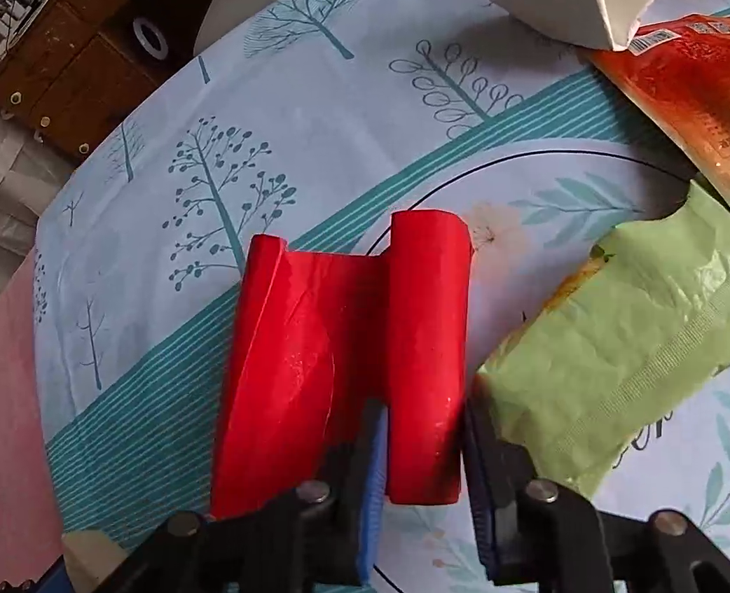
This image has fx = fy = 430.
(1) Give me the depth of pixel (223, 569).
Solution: Roughly 6.5 cm.
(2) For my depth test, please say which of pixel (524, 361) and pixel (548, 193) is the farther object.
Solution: Pixel (548, 193).
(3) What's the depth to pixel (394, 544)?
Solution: Roughly 13.8 cm.
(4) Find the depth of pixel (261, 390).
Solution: Roughly 12.6 cm.
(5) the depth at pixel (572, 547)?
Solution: Roughly 5.6 cm.
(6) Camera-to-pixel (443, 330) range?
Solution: Roughly 11.9 cm.
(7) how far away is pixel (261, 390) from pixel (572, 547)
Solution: Roughly 9.6 cm.
